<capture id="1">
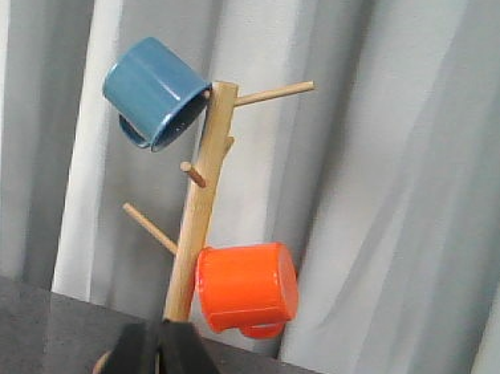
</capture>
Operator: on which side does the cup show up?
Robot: left
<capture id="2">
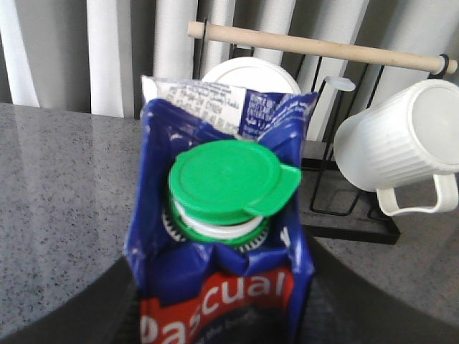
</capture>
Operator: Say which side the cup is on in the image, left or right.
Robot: right
